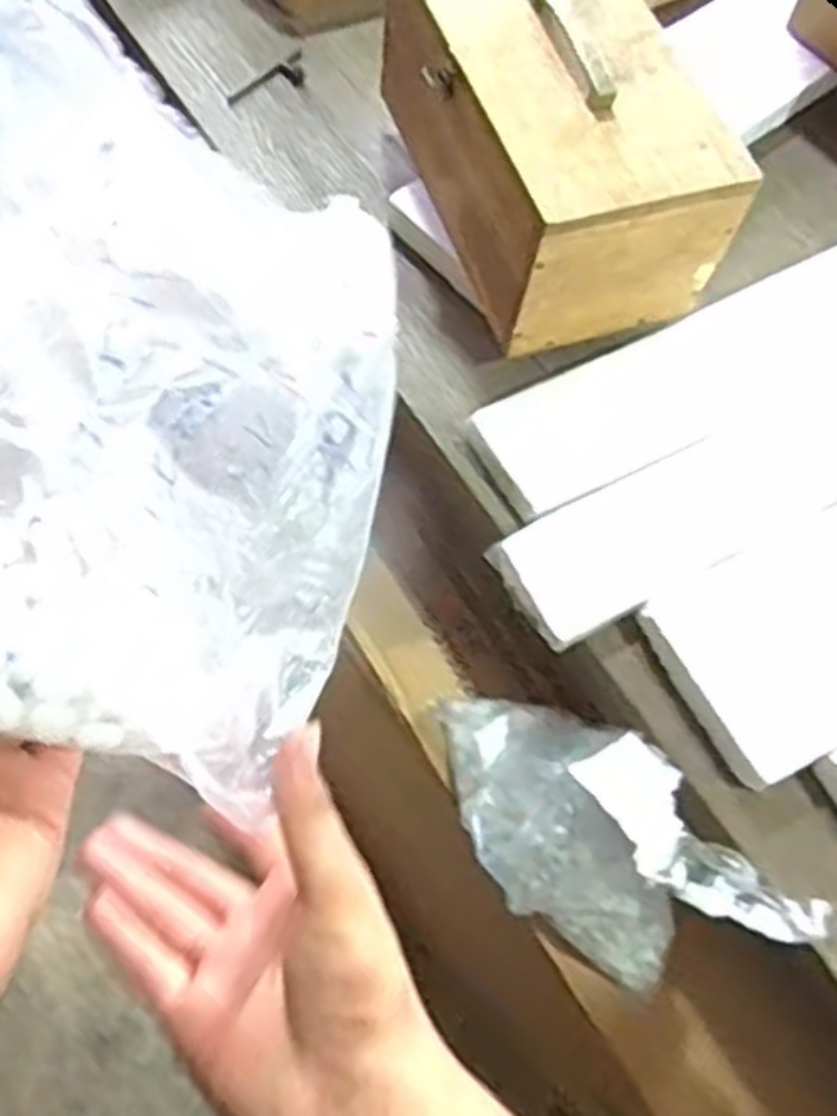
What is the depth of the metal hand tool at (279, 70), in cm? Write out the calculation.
Edge pixels: (228, 106), (303, 57)
True span across the view ≈ 9.6 cm
Span in the image = √((303 - 228)² + (106 - 57)²) = 90 px
Focal length ≈ 1010 px
Depth = focal length · true span / span in the image = 1010 · 9.6 / 90 = 107.7 cm
